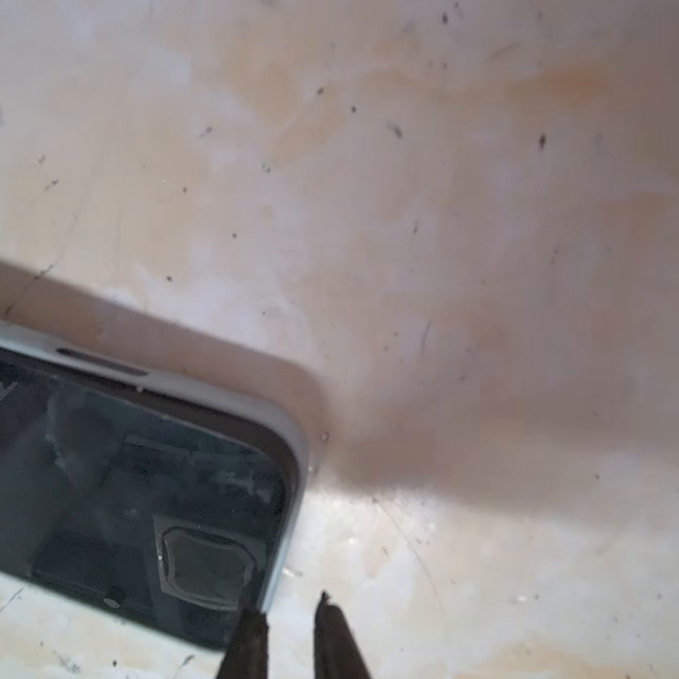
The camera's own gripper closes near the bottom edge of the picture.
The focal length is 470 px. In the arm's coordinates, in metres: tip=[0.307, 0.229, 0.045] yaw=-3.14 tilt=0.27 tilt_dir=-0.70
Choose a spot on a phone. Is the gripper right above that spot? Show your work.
Phone: pixel (48, 450)
Where the gripper would land: (309, 545)
Error right in the image ≈ -0.067 m
Error up in the image ≈ 0.025 m
Image right, in the arm's axes = (cos(yaw), sin(yaw)) = (cos(-3.14), sin(-3.14)) = (-1.000, -0.002)
Image up, in the arm's axes = (-sin(yaw), cos(yaw)) = (0.002, -1.000)
Move = error right × image right + error up × image up = -0.067 × (-1.000, -0.002) + 0.025 × (0.002, -1.000) = (0.067, -0.025) m
Target = tip + move = (0.307, 0.229) + (0.067, -0.025) = (0.374, 0.204) m
Distance to move = √(0.067² + (-0.025)²) = 0.072 m
Lined up (within 0.02 m)? 0.072 ≥ 0.02, so no
